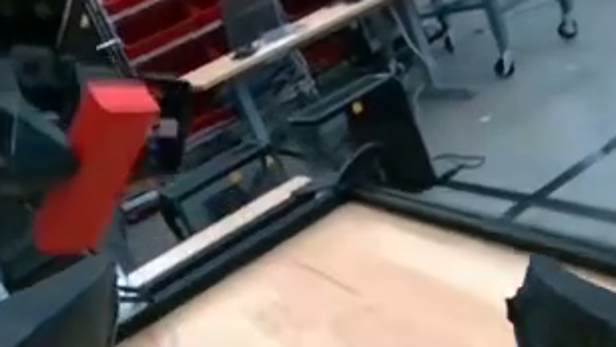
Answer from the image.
What's the as-the-crow-flies distance from the surface at x=396, y=271 to the surface at x=510, y=37 (cm)? Use a full sentence. Answer: In the real scene, the surface at x=396, y=271 and the surface at x=510, y=37 are separated by 439 cm, point to point.
Given 800 cm, is the surface at x=510, y=37 nearer the camera than that? Write 1 for yes and 0 for no. Answer: 1
Depth order question: does the surface at x=538, y=129 come after the surface at x=422, y=85 going away from the camera? Write 1 for yes and 0 for no. Answer: 0
distance camera the surface at x=396, y=271
In cm, please. Use a full sentence. Answer: The estimated depth of the surface at x=396, y=271 from the camera is 63 cm.
Where along the depth axis is the surface at x=560, y=241, counting from the camera (cm)? Use a full sentence. Answer: Relative to the camera, the surface at x=560, y=241 sits at a depth of 55 cm.
How far apart, point to point, are the surface at x=506, y=131 and the surface at x=538, y=129 (cm)? Use a full sentence. Answer: Between the surface at x=506, y=131 and the surface at x=538, y=129, the distance is 17 cm.
So how far away from us is the surface at x=33, y=183 in this picture (cm)? Use a full sentence. Answer: In camera coordinates, the surface at x=33, y=183 has a depth of 24 cm.
distance camera the surface at x=506, y=131
In cm, please. Use a full sentence. Answer: The surface at x=506, y=131 lies at roughly 321 cm from the camera.
